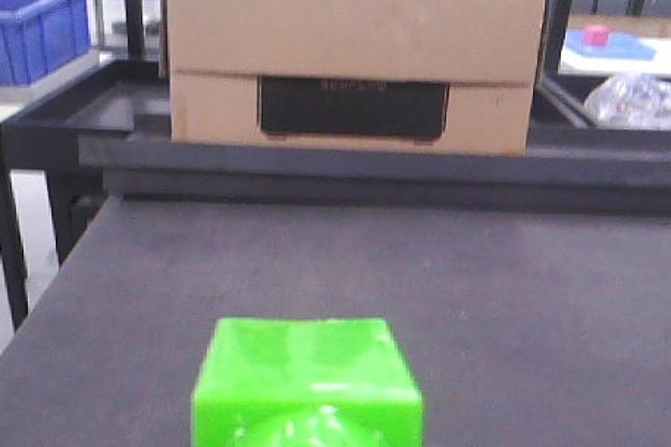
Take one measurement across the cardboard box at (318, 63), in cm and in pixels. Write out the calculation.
True span: about 45.2 cm
Edges: (169, 63), (538, 63)
Span in pixels = 538 - 169 = 369 px
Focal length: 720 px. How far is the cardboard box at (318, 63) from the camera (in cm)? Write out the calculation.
Depth = focal length * true span / span in pixels = 720 * 45.2 / 369 = 88.2 cm
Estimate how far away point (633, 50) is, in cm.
208.4
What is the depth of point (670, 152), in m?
1.153
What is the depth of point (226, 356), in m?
0.110
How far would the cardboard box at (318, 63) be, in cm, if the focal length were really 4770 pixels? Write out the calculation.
Depth = focal length * true span / span in pixels = 4770 * 45.2 / 369 = 584.3 cm
